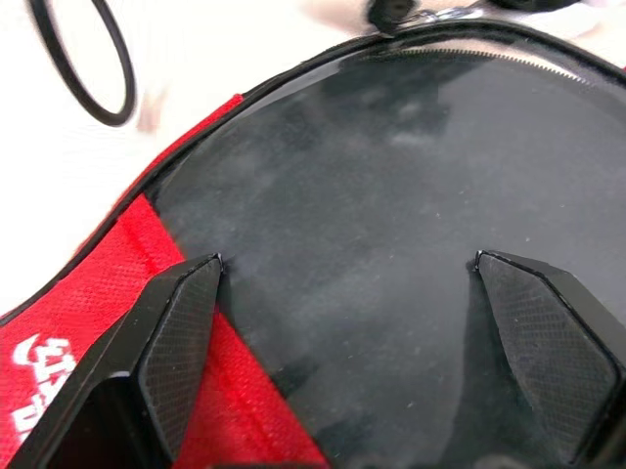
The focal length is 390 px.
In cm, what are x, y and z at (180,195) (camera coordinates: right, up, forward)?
(-3.9, 1.2, 11.8)

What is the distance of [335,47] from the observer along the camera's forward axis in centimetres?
13.6

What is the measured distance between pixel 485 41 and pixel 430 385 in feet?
0.40

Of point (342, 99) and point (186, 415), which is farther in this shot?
point (342, 99)

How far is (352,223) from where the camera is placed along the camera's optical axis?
111mm

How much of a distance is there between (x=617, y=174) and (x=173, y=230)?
5.04 inches

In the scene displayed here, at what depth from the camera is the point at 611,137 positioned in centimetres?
11.4

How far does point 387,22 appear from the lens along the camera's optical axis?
0.14m

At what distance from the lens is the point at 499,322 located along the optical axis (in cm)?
8.9

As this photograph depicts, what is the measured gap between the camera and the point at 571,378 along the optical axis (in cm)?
6.7

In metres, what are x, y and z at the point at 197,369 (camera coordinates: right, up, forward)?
(-0.024, -0.029, 0.083)

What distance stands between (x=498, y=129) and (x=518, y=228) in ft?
0.11

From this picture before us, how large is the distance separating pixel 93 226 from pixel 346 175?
84mm

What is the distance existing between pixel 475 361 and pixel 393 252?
0.111ft

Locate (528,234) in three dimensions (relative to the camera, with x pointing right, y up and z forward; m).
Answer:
(0.061, 0.000, 0.105)

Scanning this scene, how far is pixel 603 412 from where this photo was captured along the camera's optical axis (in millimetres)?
60

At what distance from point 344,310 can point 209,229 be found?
0.04 meters

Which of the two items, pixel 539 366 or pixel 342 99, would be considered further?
pixel 342 99

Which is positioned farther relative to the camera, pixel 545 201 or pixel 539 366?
pixel 545 201

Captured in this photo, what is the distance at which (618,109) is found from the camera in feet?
0.41

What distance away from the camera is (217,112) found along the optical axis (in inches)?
5.13
